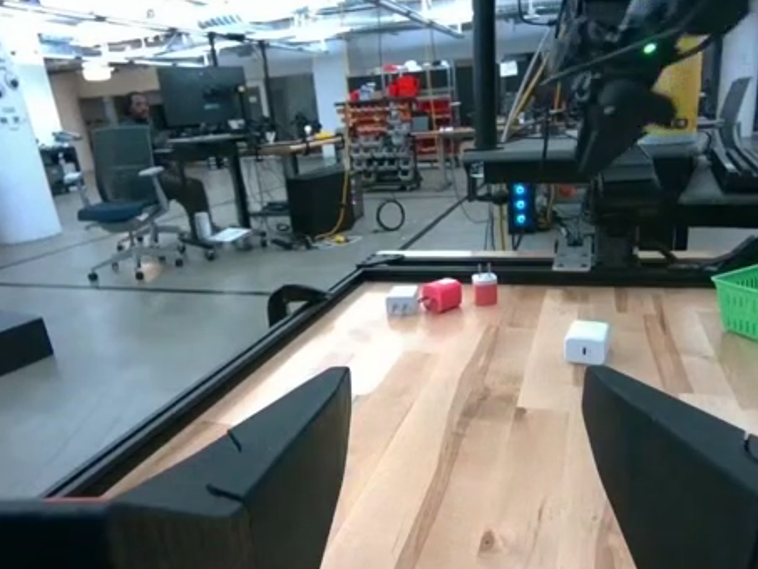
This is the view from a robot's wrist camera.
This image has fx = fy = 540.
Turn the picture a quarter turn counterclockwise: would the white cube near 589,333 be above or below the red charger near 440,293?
above

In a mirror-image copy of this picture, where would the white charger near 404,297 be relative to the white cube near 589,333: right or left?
right

